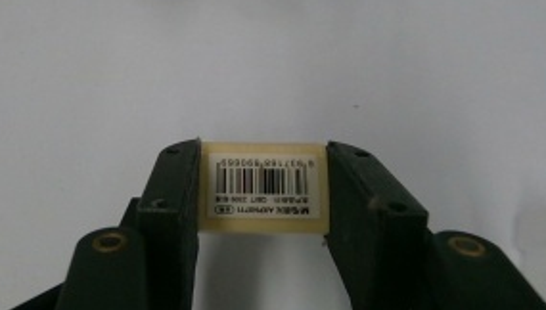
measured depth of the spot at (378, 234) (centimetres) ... 7.4
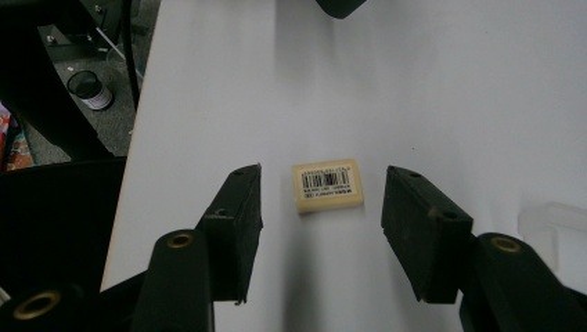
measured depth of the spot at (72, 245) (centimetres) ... 26.9
